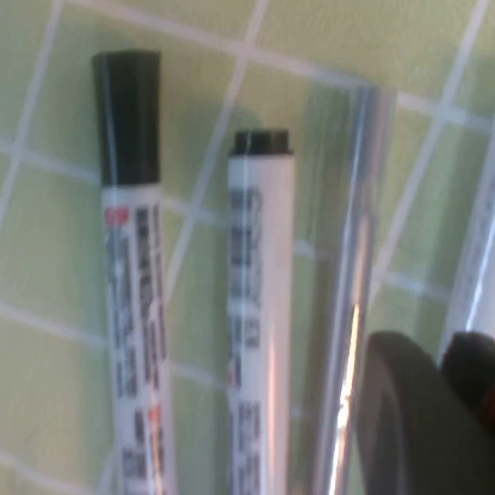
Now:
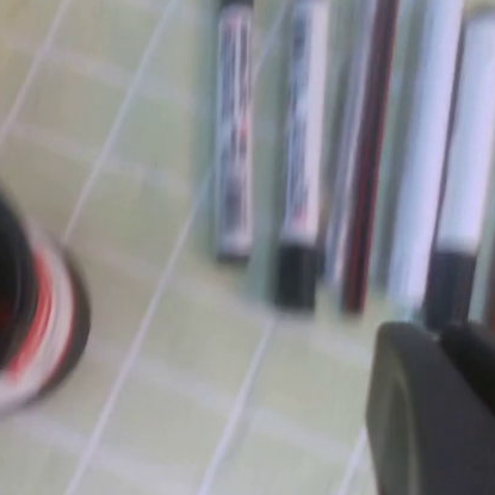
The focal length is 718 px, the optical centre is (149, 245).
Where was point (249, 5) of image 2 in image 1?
[152, 175]
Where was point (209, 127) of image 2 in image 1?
[105, 375]
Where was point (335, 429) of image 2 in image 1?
out of view
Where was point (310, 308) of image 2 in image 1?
out of view
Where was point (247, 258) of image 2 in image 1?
out of view
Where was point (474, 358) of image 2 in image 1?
on the gripper
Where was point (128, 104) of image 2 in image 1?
out of view
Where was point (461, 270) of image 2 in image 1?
out of view
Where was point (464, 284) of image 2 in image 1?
out of view
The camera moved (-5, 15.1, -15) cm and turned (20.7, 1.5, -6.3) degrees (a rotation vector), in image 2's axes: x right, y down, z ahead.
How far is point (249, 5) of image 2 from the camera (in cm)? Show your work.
Same point in image 1: (152, 175)
Lens distortion: small
Without the rotation = (152, 175) rotated by (-20.7, -1.5, 6.3) degrees = (126, 438)
Disparity in y = 438 - 5 = 433 px
Pixels from centre = 438 - 245 = 193 px
Depth = (focal length * move down - pixels from centre * move ahead) / disparity = (718 * 15.1 - 193 * (-15)) / 433 = (10841.8 - (-2895)) / 433 = 13736.8 / 433 = 31.7 cm
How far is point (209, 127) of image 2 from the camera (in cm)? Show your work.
Same point in image 1: (105, 375)
Lens distortion: small
Without the rotation = (105, 375) rotated by (-20.7, -1.5, 6.3) degrees = (46, 668)
Disparity in y = 668 - 127 = 541 px
Pixels from centre = 668 - 245 = 423 px
Depth = (focal length * move down - pixels from centre * move ahead) / disparity = (718 * 15.1 - 423 * (-15)) / 541 = (10841.8 - (-6345)) / 541 = 17186.8 / 541 = 31.8 cm
